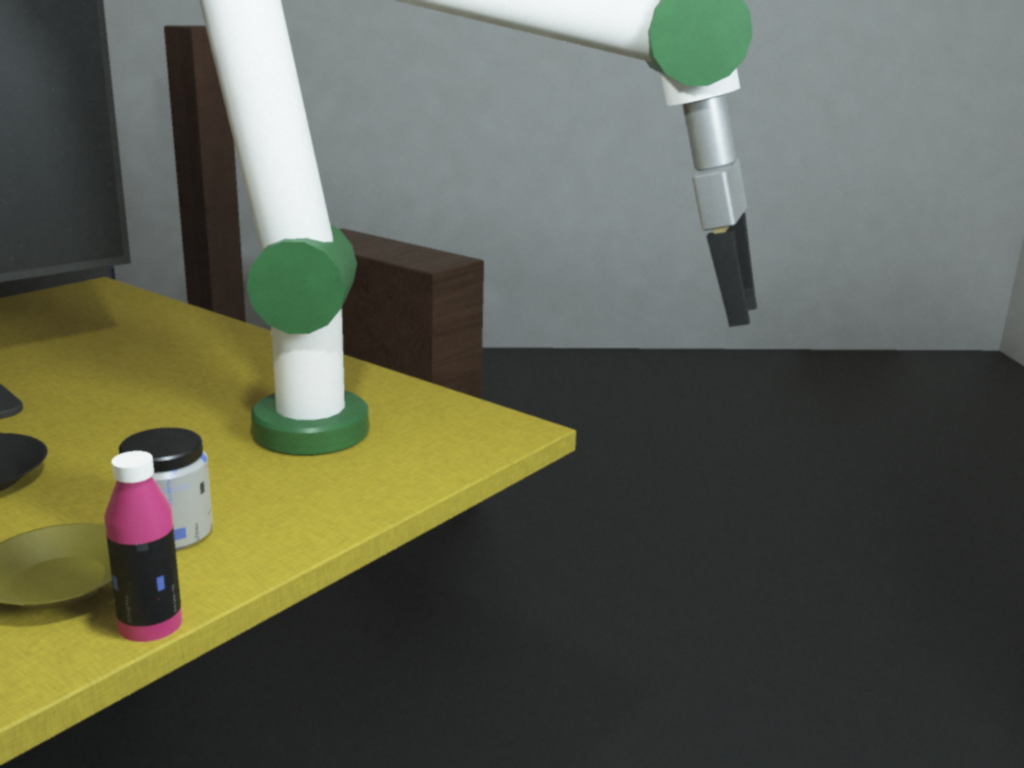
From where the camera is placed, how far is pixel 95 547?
0.958 meters

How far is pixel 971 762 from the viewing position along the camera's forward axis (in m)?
1.870

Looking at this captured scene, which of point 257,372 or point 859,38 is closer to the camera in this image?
point 257,372

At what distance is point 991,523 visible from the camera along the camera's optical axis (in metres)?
2.744

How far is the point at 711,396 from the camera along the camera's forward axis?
3560 millimetres

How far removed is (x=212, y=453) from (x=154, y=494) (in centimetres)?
37.3

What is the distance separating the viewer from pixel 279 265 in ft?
3.640

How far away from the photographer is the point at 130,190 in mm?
3666

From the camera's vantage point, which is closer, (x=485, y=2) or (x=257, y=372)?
(x=485, y=2)

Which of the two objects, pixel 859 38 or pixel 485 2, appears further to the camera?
pixel 859 38

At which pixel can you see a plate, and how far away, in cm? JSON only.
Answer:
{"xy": [54, 565], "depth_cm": 93.7}

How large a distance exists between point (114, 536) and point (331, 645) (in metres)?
1.404

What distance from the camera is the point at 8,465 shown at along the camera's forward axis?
112.7 centimetres

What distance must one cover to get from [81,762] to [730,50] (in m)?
1.599

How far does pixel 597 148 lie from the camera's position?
3.734 m

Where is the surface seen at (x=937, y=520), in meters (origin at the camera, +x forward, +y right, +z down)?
(2.750, 1.151, 0.369)

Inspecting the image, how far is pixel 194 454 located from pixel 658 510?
1943 mm

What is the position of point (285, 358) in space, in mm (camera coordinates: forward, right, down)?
(1172, -261, -29)
